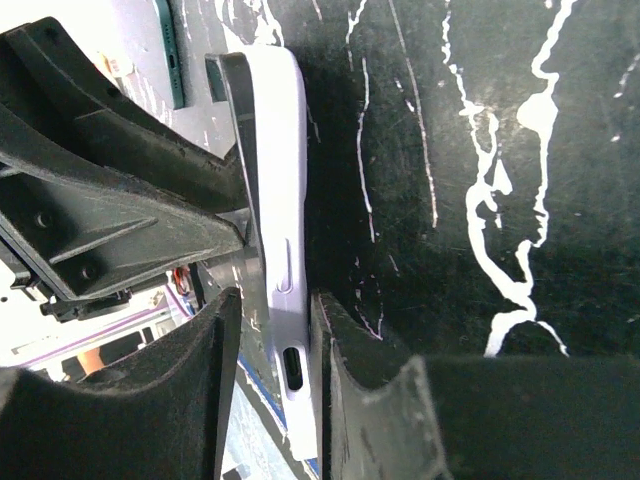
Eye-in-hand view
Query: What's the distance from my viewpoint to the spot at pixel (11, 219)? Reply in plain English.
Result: The range from the camera to the spot at pixel (11, 219) is 15.8 cm.
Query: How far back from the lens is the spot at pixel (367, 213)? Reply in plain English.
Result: Measured from the camera, the spot at pixel (367, 213) is 13.8 cm away.
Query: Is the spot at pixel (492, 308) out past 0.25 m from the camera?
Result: No
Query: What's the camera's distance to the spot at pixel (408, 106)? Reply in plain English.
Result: From where the picture was taken, the spot at pixel (408, 106) is about 10.8 cm away.
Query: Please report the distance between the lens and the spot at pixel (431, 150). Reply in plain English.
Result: The camera sees the spot at pixel (431, 150) at a depth of 10.6 cm.
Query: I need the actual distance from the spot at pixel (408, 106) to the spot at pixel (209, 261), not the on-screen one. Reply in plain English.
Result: A straight line from the spot at pixel (408, 106) to the spot at pixel (209, 261) would be 29.1 cm long.
